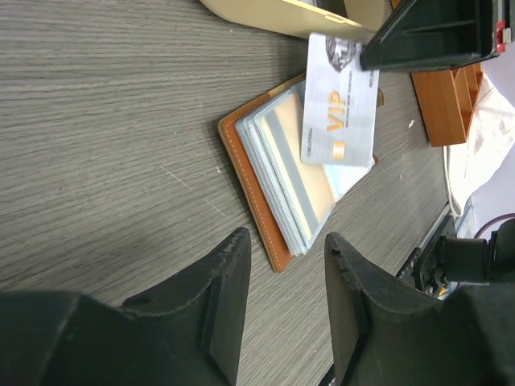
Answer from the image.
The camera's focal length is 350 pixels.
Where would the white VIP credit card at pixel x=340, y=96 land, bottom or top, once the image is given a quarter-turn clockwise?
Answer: bottom
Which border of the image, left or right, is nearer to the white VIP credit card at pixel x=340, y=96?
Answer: right
